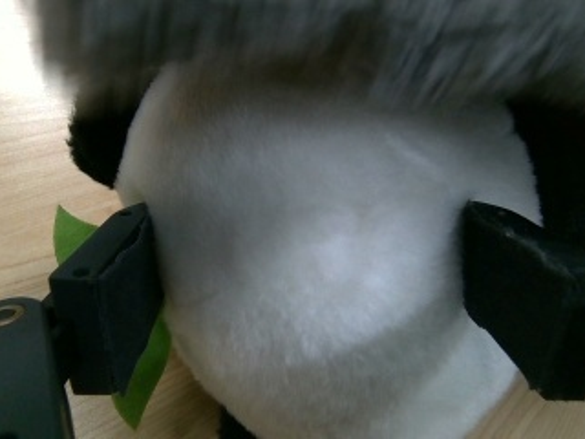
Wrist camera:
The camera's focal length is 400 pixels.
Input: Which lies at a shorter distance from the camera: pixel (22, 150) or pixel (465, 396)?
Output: pixel (465, 396)
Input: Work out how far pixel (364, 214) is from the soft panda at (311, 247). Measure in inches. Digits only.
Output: 0.8
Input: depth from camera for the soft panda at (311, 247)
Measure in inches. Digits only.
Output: 3.3
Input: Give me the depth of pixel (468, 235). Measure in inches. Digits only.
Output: 3.6
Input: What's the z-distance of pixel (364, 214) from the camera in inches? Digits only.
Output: 3.8
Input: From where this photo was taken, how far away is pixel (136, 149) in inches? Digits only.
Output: 3.5
